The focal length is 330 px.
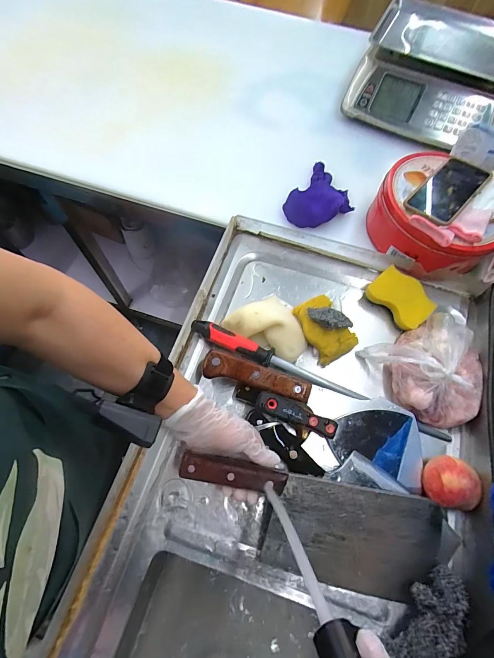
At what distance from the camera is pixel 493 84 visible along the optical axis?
66.9 centimetres

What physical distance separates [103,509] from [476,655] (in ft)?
1.55

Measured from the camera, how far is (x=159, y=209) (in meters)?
0.67

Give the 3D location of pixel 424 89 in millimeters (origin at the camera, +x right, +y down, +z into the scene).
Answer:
(376, -510, 692)

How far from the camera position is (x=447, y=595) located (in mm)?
386

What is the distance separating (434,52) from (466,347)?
25.73 inches

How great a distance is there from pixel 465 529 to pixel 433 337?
267 mm

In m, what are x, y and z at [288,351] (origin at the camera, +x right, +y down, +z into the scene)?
(0.066, 0.037, 0.523)

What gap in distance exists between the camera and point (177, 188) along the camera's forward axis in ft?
3.92

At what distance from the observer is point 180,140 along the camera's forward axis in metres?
0.99

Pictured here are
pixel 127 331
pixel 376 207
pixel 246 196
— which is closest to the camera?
pixel 127 331

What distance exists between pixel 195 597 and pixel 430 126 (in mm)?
1035

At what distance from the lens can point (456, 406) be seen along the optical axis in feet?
1.56

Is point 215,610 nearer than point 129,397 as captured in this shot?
No

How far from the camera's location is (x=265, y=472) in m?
0.42

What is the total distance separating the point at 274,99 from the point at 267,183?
0.24 meters

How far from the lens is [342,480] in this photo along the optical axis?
1.452 feet

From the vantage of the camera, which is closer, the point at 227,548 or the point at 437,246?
the point at 227,548

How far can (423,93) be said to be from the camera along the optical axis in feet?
2.28

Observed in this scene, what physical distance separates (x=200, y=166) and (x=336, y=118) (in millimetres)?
453

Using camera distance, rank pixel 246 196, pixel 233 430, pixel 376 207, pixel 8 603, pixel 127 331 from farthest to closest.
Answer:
1. pixel 246 196
2. pixel 376 207
3. pixel 233 430
4. pixel 127 331
5. pixel 8 603

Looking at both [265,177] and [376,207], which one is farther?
[265,177]

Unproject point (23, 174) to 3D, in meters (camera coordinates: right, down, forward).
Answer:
(-0.501, -0.347, 0.730)
